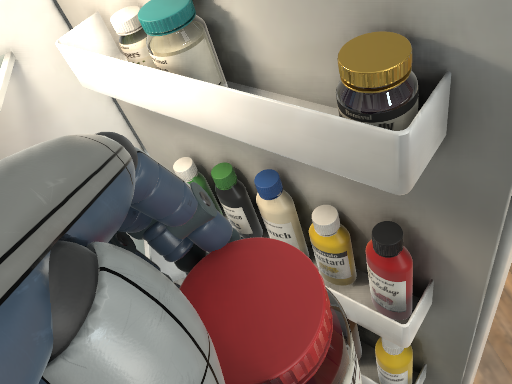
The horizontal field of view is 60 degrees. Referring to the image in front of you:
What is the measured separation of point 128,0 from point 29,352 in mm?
585

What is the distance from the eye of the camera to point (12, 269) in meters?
0.067

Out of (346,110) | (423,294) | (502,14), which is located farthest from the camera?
(423,294)

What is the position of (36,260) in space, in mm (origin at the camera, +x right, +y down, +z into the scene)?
(-36, 11, 72)

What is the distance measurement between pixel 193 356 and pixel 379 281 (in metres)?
0.542

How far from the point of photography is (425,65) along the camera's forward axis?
0.373m

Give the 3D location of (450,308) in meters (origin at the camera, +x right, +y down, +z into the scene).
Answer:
(0.278, 0.167, 0.637)

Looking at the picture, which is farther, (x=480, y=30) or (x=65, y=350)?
(x=480, y=30)

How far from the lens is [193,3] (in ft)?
1.627

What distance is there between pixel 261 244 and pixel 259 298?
0.022 metres

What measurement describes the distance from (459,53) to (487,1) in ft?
0.152

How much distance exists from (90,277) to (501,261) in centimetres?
54.4

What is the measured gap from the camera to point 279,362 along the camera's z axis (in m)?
0.140

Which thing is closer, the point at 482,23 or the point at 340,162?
the point at 482,23

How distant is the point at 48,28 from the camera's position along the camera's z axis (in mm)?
725

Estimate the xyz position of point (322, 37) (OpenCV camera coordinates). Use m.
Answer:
(0.062, -0.145, 0.419)

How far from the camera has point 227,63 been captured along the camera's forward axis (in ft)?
1.765

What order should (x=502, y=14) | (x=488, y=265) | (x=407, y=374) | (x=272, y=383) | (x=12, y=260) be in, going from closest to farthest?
(x=12, y=260) < (x=272, y=383) < (x=502, y=14) < (x=488, y=265) < (x=407, y=374)

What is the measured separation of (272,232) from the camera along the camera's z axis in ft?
2.306

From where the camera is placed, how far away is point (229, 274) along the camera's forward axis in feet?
0.542

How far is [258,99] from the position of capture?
407 mm

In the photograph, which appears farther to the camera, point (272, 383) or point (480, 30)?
point (480, 30)

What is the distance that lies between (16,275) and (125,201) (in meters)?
0.043
